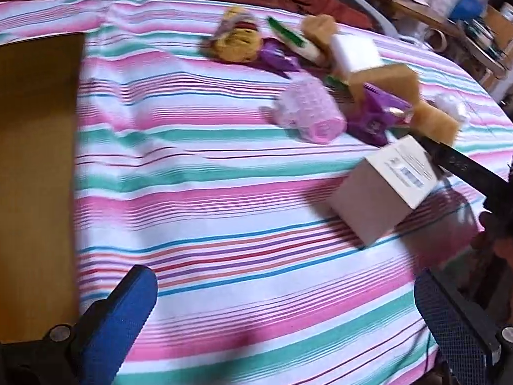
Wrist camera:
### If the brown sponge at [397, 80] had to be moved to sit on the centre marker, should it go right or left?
left

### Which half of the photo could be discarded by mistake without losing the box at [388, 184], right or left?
left

